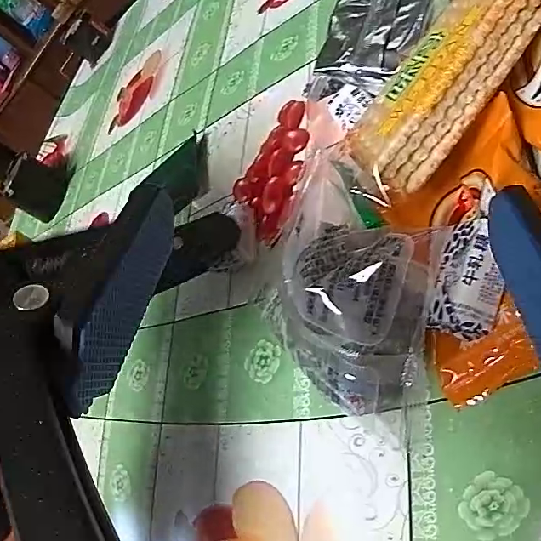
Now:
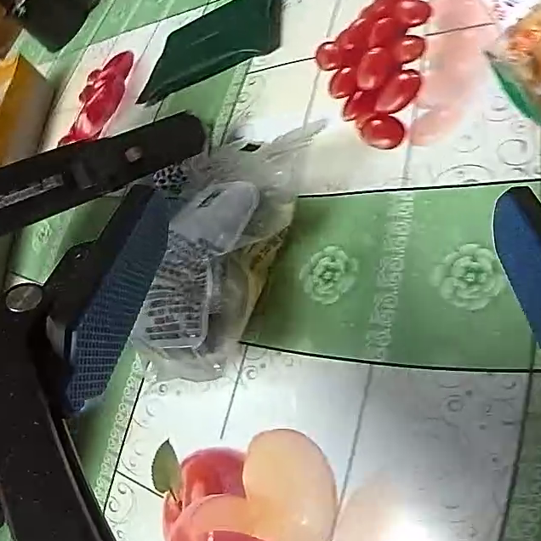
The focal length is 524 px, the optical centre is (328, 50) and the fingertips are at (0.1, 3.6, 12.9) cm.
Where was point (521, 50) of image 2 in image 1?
[347, 150]
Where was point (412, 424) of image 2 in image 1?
[334, 460]
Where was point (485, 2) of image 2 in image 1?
[337, 123]
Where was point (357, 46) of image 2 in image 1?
[260, 178]
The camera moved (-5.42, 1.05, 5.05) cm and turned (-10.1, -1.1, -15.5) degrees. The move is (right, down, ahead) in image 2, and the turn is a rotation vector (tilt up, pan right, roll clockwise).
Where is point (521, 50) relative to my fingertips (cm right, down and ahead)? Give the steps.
In image 1: (347, 150)
Lens distortion: small
Corrected for the turn = (347, 150) rotated by (10.1, 1.1, 15.5) degrees = (342, 60)
Disparity in x = 342 − 521 = -179 px
Pixels from centre = 342 − 328 = 14 px
Depth = (focal length × move right − pixels from centre × move ahead) ÷ disparity = (524 × (-5.42) − 14 × 5.05) ÷ (-179) = (-2840.08 − 70.7) ÷ (-179) = -2910.78 ÷ (-179) = 16.3 cm
Right of the camera ≈ 6.3 cm
Down from the camera ≈ 0.0 cm
From the fingertips = (right, down, depth) − fingertips = (6.3, 0.0, 16.3) − (0.1, 3.6, 12.9) = (6.2, -3.6, 3.4) cm
Would closing now pinch that exact spot? no
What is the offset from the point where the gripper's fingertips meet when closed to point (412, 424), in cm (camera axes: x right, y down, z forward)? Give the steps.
In image 1: (334, 460)
Lens distortion: too large to triangulate
Depth by eye ≈ 11.8 cm
Right of the camera ≈ 2.4 cm
Down from the camera ≈ 10.5 cm
From the fingertips = (right, down, depth) − fingertips = (2.4, 10.5, 11.8) − (0.1, 3.6, 12.9) = (2.3, 6.9, -1.1) cm
Would closing now pinch that exact spot? no
